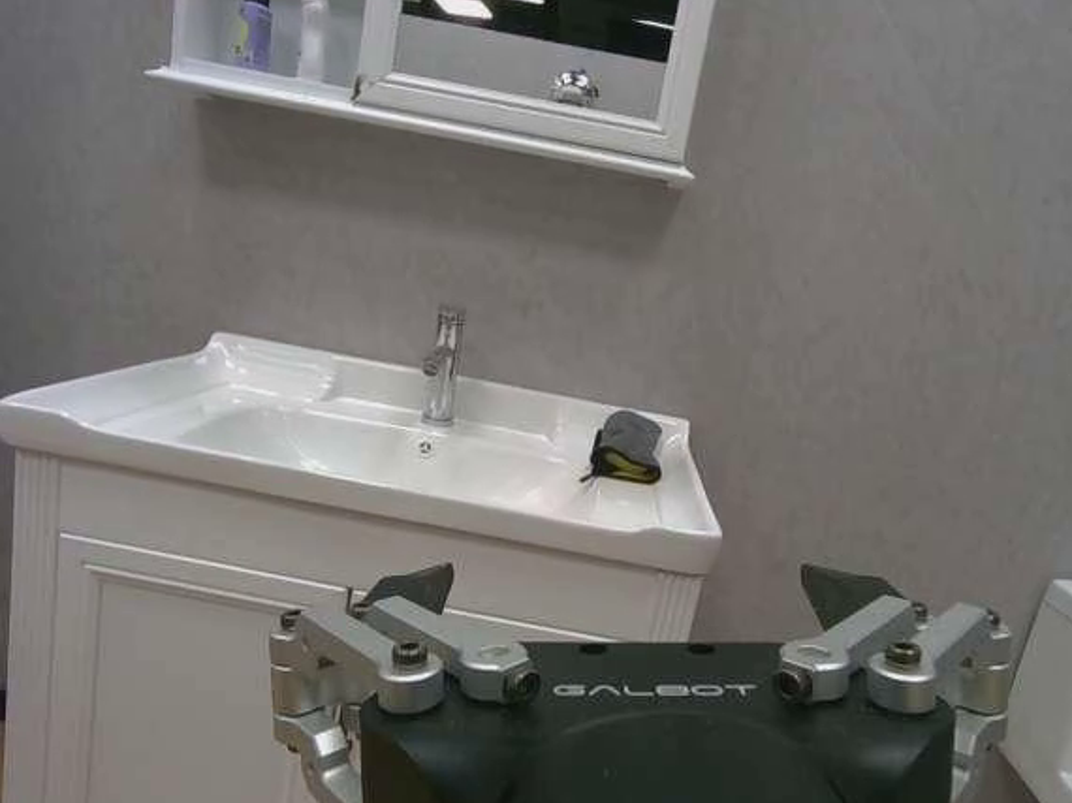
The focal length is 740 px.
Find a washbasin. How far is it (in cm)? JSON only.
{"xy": [252, 414], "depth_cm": 106.3}
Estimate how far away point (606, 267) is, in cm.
118.6
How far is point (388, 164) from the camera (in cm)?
116.4
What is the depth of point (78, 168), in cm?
118.4
